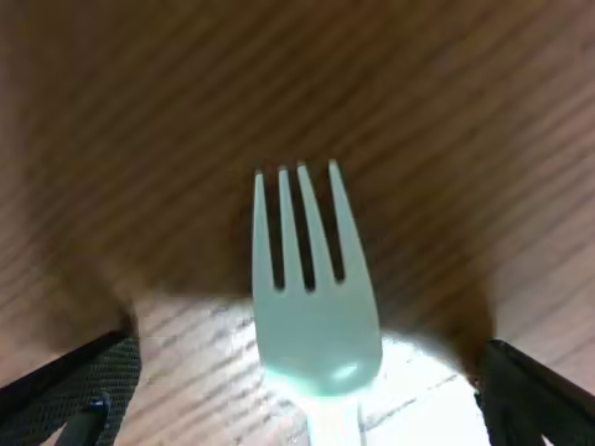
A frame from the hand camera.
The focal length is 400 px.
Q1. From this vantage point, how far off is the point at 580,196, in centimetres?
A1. Approximately 8.3cm.

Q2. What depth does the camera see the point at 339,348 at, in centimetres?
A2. Depth: 8.2cm.

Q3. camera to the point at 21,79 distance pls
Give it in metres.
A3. It's roughly 0.081m from the lens.

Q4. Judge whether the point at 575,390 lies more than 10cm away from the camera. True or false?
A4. false

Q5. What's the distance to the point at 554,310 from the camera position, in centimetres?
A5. The point at 554,310 sits about 9.1cm away.

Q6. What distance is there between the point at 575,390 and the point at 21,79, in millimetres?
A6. My estimate is 119mm.

